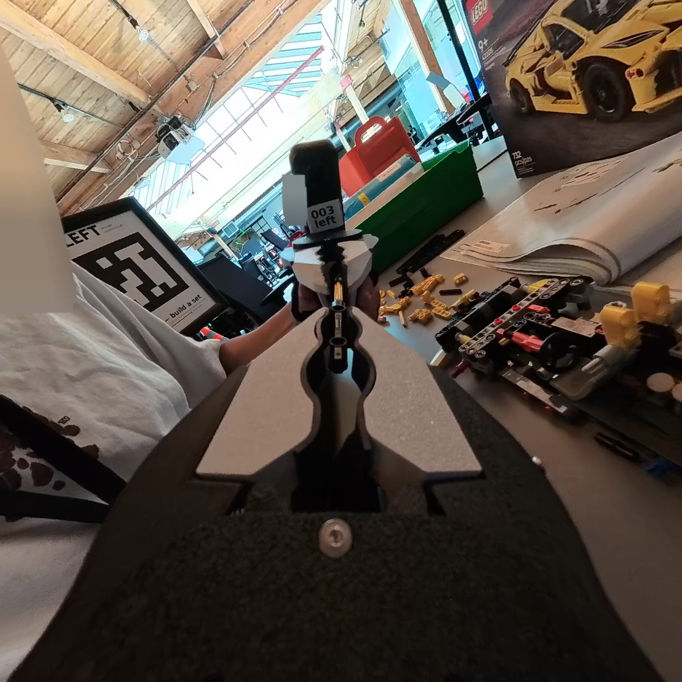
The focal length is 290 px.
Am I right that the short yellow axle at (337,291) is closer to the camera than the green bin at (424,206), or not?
yep
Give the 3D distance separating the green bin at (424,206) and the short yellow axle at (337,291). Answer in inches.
Looks like 17.7 inches.
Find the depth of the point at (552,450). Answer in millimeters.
The camera is 153 millimeters from the point at (552,450).
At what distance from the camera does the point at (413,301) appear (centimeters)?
About 39.1 centimeters.
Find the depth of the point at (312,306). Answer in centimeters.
Around 27.0 centimeters.
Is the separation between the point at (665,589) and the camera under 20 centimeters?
yep
